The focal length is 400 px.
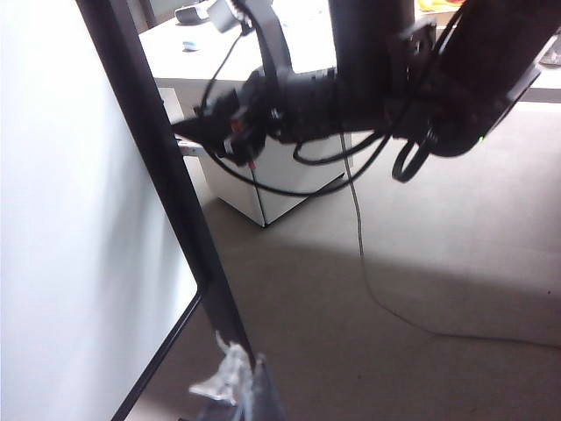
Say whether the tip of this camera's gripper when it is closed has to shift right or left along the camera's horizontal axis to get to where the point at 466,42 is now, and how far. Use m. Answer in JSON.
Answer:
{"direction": "right", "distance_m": 0.113}

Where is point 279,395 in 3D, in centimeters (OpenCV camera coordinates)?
(-2.4, 49.5, 107.8)

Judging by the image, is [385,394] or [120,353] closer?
[120,353]

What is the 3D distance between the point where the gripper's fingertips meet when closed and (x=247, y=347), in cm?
55.7

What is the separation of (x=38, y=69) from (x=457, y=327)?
1.17 m

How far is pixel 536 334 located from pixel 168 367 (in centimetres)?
104.9

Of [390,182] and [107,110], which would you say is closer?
[107,110]

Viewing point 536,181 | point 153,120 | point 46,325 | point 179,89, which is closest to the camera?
point 46,325

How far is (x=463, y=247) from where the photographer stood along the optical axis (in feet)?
4.49

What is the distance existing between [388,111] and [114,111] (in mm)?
229

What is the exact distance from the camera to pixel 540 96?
0.62 m

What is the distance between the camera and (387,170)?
70.58 inches

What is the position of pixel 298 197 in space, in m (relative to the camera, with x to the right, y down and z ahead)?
(0.044, -0.058, 1.667)

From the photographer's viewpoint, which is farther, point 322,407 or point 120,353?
point 322,407

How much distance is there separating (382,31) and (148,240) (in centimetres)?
28.6

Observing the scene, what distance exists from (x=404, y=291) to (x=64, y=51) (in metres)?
1.17

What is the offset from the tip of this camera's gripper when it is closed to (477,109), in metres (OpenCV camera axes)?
(0.126, -0.101, 0.151)

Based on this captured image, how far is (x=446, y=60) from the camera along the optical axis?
0.808 feet

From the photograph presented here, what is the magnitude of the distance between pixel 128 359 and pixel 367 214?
1290 mm

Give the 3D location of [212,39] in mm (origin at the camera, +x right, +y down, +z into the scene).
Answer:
(-204, -465, 1083)

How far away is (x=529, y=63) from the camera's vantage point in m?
0.22

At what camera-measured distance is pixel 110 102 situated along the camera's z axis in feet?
1.11

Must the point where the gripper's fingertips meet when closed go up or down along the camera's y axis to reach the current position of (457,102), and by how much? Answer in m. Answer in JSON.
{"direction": "up", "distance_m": 0.107}

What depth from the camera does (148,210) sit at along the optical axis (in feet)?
1.30

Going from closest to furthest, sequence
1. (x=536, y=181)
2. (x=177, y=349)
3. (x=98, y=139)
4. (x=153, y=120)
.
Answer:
(x=98, y=139)
(x=153, y=120)
(x=177, y=349)
(x=536, y=181)

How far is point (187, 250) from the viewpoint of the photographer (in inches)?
18.25

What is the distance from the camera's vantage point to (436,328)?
1151 mm
